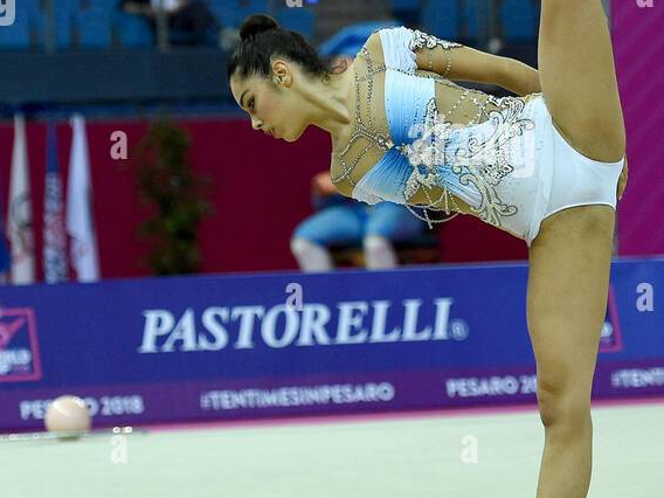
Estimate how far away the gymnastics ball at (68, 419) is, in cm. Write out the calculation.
Edge pixels: (44, 417), (91, 417)
Physical size ≈ 25.5 cm
Size in the image = 91 - 44 = 47 px
Focal length ≈ 2100 px
Distance from the camera = focal length * physical size / size in the image = 2100 * 25.5 / 47 = 1139.4 cm
